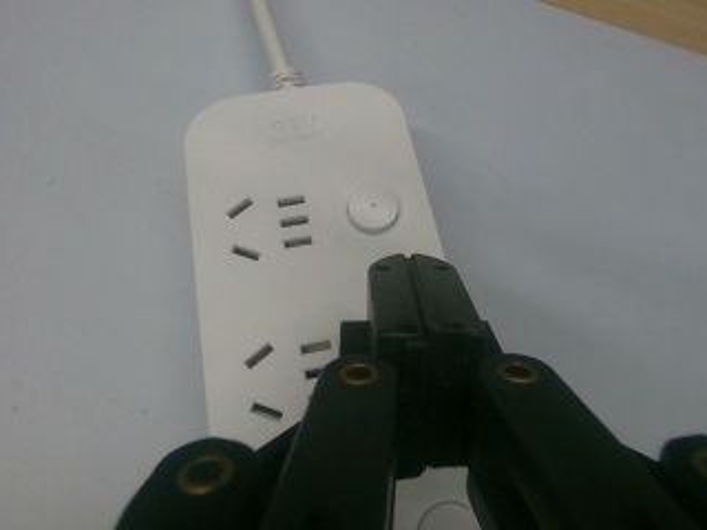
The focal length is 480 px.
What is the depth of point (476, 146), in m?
0.183
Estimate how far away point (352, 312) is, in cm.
12.4
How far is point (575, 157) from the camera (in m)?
0.183
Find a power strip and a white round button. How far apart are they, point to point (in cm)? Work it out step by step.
Power strip: pixel (314, 248), depth ≈ 13.0 cm
White round button: pixel (374, 210), depth ≈ 13.4 cm
Difference across the image ≈ 1.9 cm
Depth difference = 13.4 − 13.0 = 0.4 cm
Distance = √(difference across the image² + depth difference²) = √(1.9² + 0.4²) = 1.9 cm
